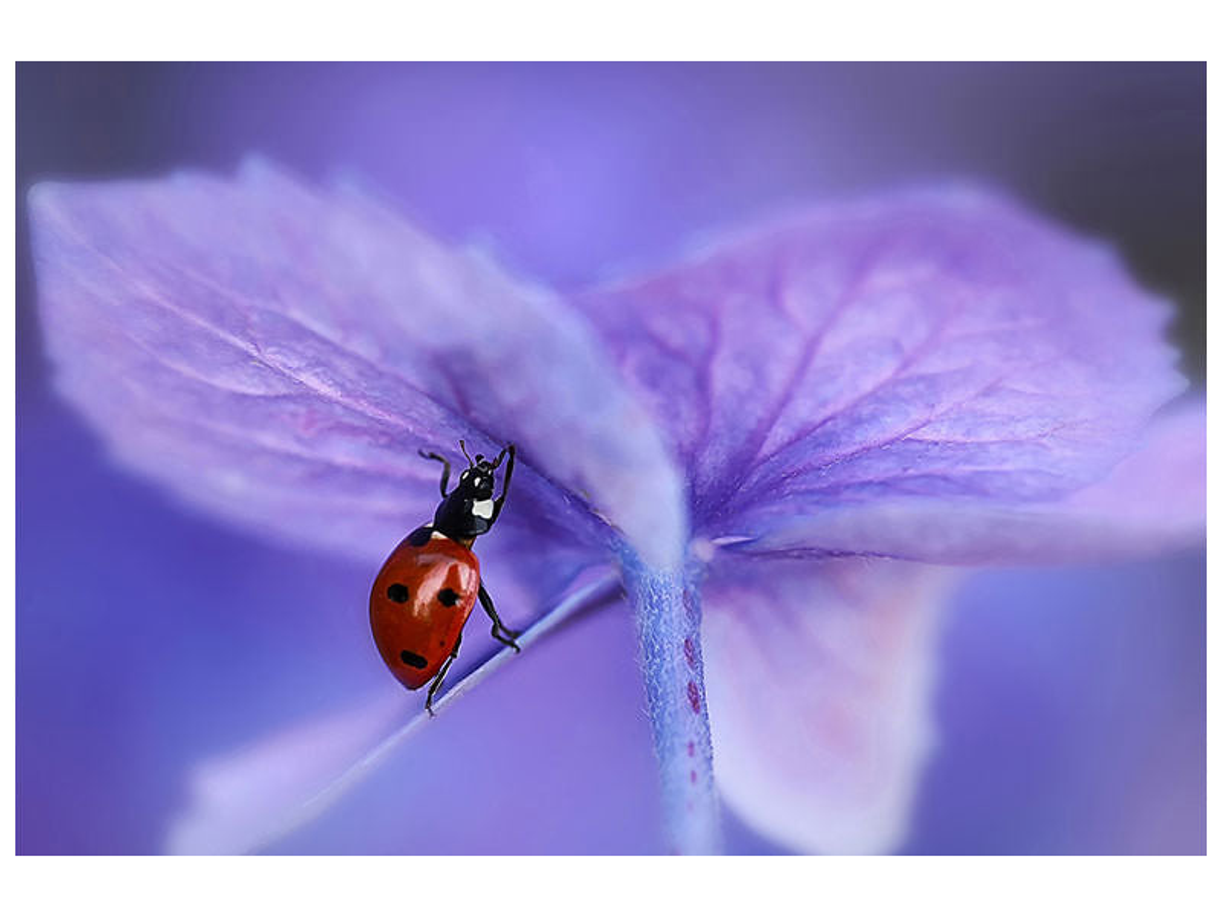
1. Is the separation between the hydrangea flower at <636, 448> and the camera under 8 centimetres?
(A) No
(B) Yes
B
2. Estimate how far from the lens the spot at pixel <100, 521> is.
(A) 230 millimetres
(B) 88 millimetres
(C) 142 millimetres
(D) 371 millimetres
B
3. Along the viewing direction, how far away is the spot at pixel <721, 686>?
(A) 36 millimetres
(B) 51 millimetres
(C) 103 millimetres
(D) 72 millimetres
D
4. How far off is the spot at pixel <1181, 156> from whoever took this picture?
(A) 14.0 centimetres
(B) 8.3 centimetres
B
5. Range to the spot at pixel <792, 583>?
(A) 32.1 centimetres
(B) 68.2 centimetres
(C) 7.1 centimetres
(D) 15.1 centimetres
C
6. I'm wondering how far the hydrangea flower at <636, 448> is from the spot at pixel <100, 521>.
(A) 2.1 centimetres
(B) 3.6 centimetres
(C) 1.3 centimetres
B
